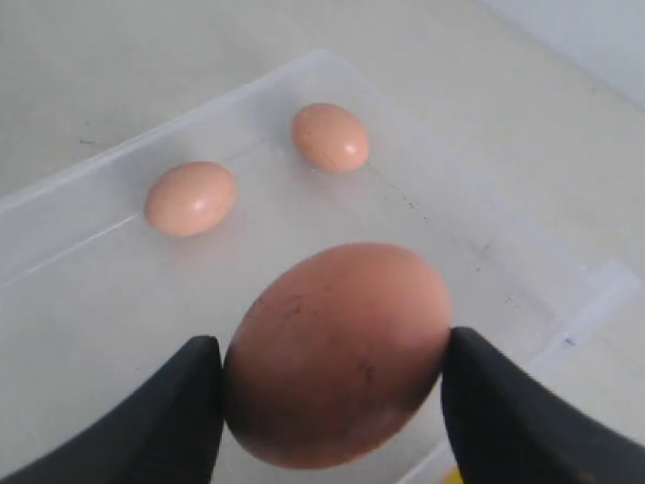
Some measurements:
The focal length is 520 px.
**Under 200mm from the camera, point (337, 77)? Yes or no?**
No.

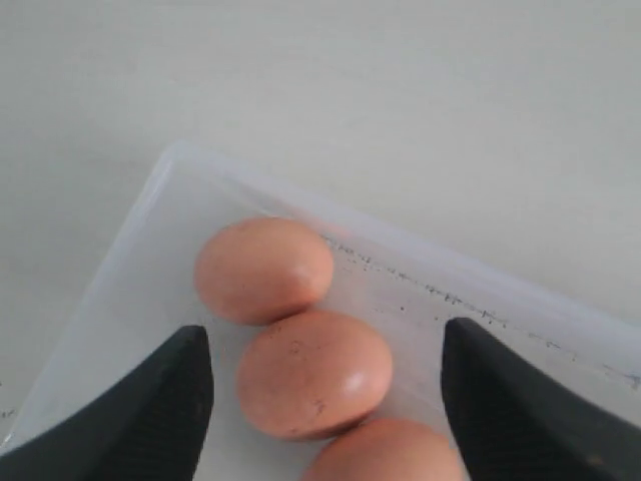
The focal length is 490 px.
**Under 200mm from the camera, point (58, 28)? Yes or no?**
No.

